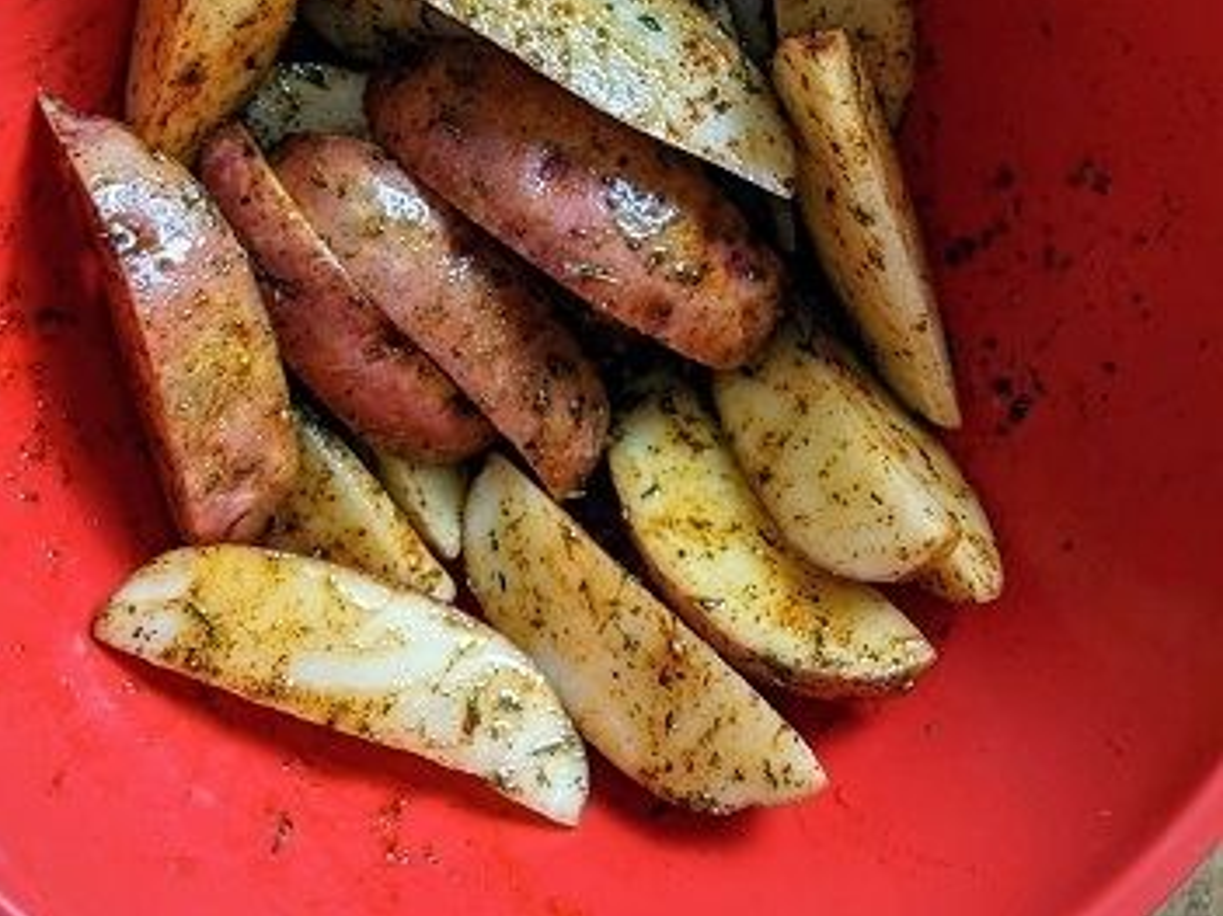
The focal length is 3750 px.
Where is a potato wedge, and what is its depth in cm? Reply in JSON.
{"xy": [357, 663], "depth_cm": 68.9}
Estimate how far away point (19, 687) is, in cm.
69.0
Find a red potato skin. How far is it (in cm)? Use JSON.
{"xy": [186, 329], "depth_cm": 68.1}
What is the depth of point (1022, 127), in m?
0.721
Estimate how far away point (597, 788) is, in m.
0.712
